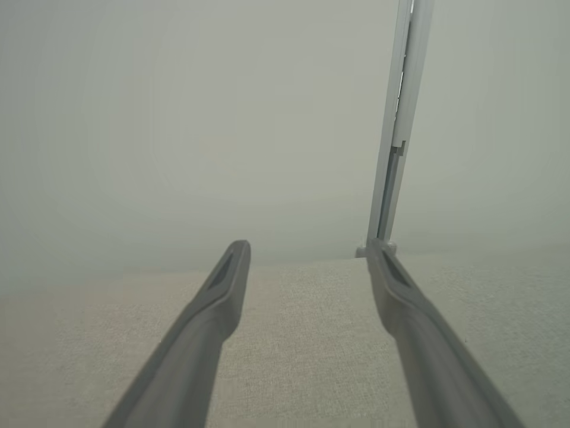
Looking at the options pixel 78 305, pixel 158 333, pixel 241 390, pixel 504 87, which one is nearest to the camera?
pixel 241 390

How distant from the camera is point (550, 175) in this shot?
29.33 inches

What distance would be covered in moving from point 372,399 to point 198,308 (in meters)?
0.208

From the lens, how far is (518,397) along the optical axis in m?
0.205

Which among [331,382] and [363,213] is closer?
[331,382]

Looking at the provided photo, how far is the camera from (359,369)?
24.5 cm

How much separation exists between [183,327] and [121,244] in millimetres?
663

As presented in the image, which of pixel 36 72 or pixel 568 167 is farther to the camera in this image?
pixel 568 167

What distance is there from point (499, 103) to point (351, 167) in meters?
0.398

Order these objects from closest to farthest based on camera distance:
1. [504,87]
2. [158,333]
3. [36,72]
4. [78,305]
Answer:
1. [158,333]
2. [78,305]
3. [36,72]
4. [504,87]

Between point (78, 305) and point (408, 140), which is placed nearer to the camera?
point (78, 305)

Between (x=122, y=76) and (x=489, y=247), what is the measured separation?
100.0cm

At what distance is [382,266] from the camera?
0.285 ft

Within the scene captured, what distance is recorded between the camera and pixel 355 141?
65.1cm

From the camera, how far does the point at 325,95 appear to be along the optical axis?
60.8 centimetres

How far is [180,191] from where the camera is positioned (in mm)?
633

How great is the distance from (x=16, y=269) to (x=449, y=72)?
1.032 meters

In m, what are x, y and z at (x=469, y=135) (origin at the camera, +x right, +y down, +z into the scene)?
(0.459, -0.196, 0.682)

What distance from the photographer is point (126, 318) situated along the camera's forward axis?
0.321 m

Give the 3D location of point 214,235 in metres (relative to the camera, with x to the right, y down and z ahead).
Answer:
(-0.158, 0.048, 0.678)

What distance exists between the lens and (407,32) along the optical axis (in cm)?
59.5

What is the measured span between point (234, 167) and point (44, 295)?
38.1 centimetres

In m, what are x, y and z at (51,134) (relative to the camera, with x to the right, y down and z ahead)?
(-0.423, -0.144, 0.561)
